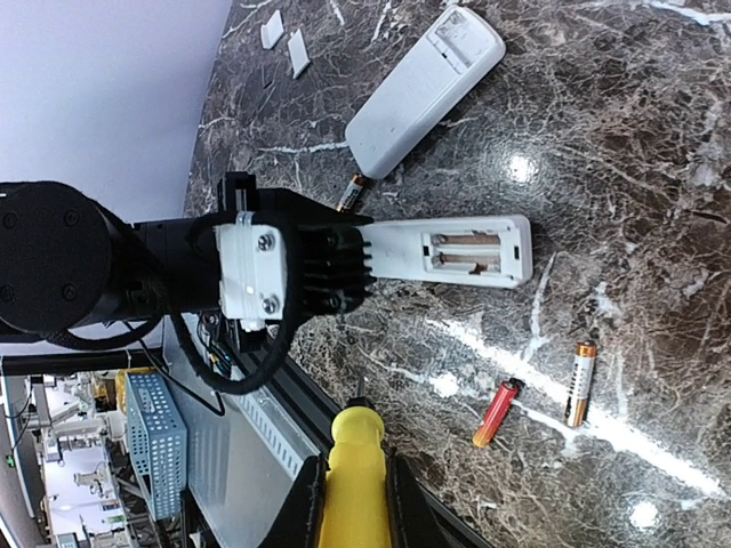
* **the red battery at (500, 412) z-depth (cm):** 20.1
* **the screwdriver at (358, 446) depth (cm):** 10.9
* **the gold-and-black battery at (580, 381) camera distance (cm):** 16.8
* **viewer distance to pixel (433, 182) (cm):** 24.5
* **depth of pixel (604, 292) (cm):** 16.5
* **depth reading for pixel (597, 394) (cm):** 16.5
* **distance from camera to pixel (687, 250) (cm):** 13.3
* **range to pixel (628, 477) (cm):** 14.6
